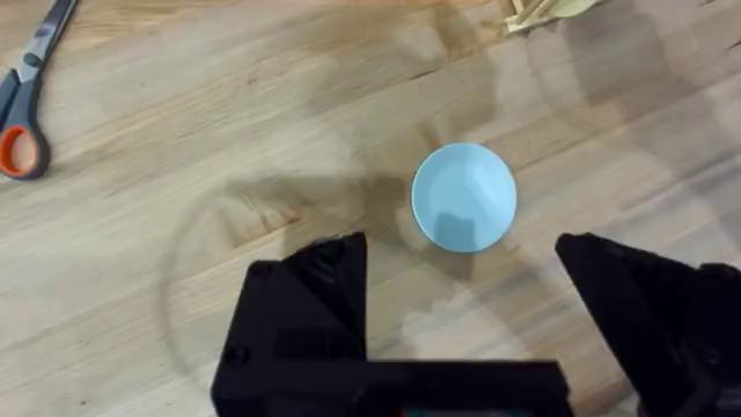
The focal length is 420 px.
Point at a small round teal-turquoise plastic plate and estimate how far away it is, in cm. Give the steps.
Location: (464, 189)
Endpoints: (464, 144), (464, 251)
Size in pixels = 251 − 144 = 107 px
Physical size ≈ 11.3 cm
Depth = focal length × physical size ÷ size in pixels = 420 × 11.3 ÷ 107 = 44.4 cm
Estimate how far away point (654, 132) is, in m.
0.48
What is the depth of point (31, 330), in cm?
38.2
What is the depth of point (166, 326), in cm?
40.0
